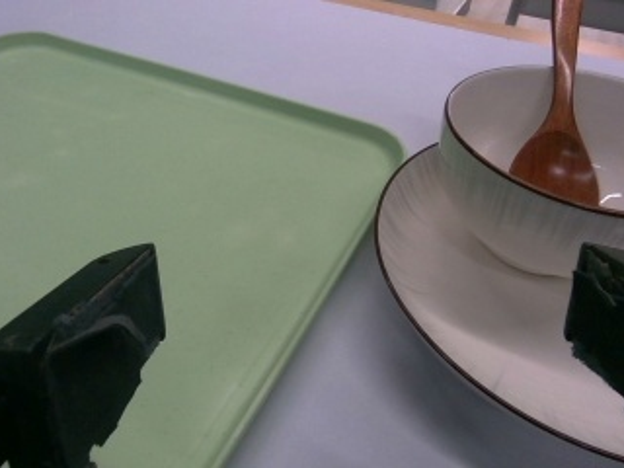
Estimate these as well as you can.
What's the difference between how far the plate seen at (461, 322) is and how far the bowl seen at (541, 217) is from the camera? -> 0.04 m
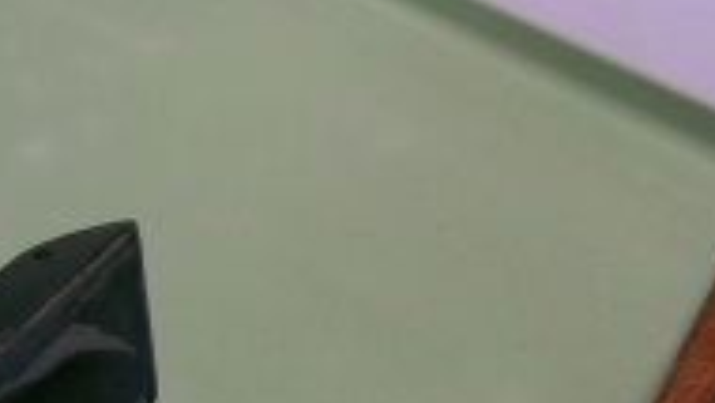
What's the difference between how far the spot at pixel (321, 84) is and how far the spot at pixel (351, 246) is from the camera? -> 0.03 m
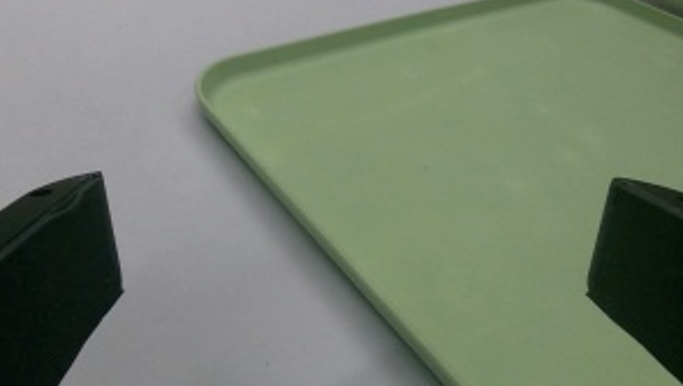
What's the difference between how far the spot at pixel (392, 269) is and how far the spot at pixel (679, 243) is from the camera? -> 0.11 m
